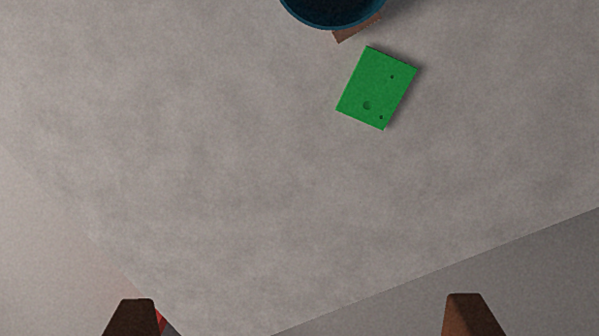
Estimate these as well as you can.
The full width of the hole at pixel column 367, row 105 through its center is 1.4 cm.
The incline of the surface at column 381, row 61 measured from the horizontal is 0°.
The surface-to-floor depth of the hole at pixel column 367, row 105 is 0.3 cm.
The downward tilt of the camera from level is 64°.
